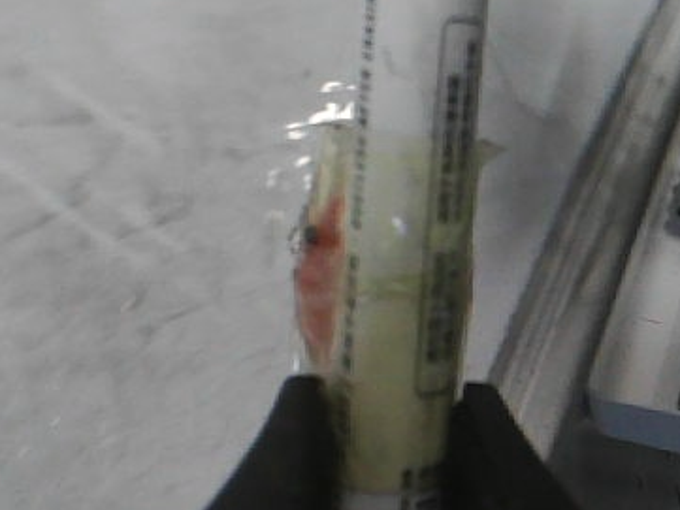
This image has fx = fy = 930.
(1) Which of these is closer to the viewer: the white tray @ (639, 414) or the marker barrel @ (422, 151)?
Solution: The marker barrel
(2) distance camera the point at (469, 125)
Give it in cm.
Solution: 10.7 centimeters
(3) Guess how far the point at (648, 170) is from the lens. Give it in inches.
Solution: 9.5 inches
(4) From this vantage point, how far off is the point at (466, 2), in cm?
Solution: 10.2 centimeters
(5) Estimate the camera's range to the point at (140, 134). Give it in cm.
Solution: 18.7 centimeters
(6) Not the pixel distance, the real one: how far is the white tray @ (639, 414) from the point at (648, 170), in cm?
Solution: 17.2 centimeters
